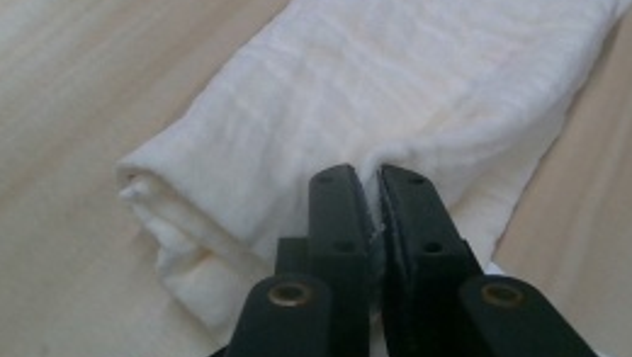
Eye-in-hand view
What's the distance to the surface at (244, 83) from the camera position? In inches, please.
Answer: 4.2
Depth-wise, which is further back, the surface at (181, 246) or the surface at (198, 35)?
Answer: surface at (198, 35)
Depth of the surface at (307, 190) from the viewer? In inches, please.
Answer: 3.9
